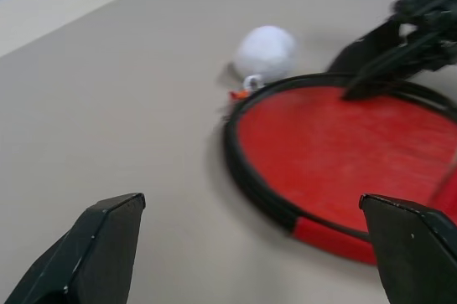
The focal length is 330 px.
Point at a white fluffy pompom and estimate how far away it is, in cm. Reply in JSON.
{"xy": [264, 54], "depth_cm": 31.6}
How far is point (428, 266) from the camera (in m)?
0.07
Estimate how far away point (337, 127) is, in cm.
26.1
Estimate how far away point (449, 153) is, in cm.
23.7
